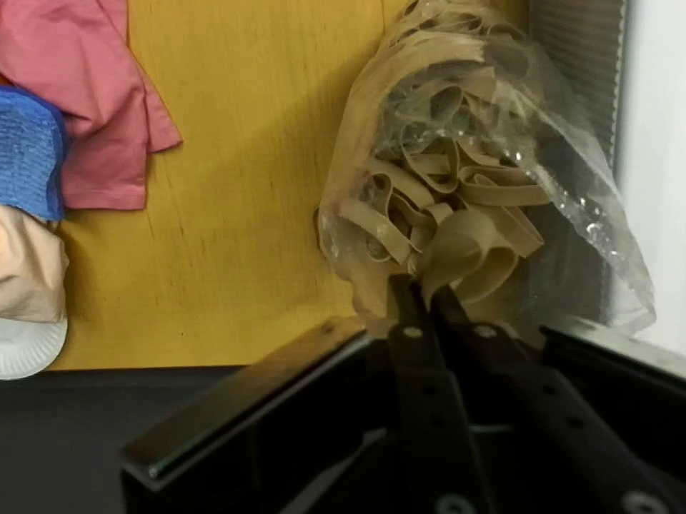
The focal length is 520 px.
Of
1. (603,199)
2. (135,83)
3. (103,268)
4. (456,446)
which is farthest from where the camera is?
(103,268)

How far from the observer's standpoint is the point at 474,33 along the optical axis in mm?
300

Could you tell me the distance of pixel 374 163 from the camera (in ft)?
0.961

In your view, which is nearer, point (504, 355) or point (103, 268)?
point (504, 355)

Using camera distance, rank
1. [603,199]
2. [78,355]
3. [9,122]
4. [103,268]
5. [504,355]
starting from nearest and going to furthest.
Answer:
[504,355]
[603,199]
[9,122]
[103,268]
[78,355]

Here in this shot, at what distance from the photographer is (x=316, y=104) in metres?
0.435

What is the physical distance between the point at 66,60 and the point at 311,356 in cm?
39.3

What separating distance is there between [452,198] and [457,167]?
1.8 centimetres

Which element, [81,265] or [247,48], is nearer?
[247,48]

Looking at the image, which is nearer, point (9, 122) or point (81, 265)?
point (9, 122)

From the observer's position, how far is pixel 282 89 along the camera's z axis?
1.423 feet

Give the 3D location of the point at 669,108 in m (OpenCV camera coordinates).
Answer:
(0.159, -0.072, 0.260)

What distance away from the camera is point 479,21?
1.040 ft

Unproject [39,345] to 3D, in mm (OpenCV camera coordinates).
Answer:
(-333, 98, 569)

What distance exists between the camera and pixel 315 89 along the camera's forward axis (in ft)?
1.414

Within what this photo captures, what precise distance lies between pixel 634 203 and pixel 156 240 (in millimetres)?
405

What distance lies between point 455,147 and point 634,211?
0.102 meters

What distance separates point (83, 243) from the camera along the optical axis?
518 millimetres

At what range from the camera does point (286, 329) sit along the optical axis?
0.537 m

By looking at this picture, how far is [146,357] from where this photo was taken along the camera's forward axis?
1.886 feet

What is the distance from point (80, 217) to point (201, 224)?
12.2cm

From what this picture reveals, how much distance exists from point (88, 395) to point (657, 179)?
600 millimetres

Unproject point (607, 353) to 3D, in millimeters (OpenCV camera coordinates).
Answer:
(58, 21, 117)
